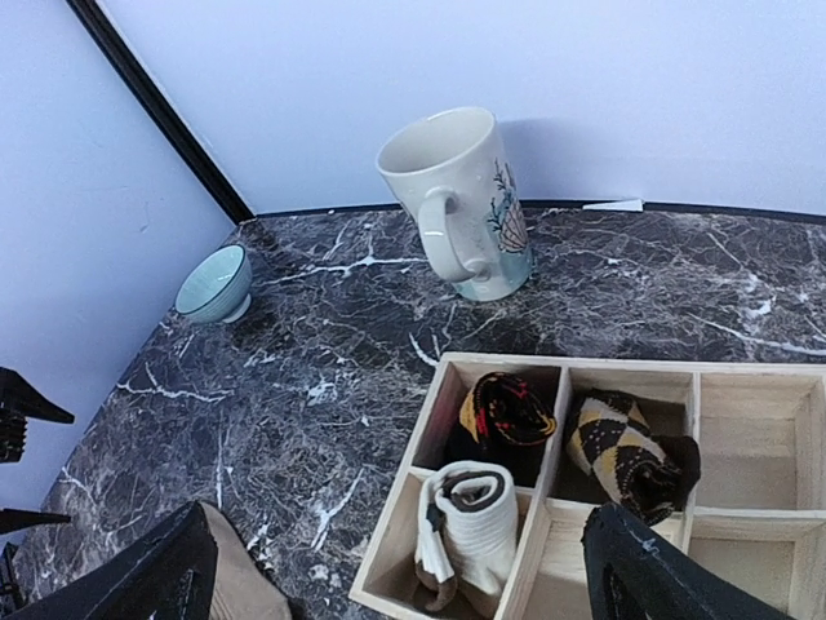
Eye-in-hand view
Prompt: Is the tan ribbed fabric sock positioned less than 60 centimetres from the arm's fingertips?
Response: Yep.

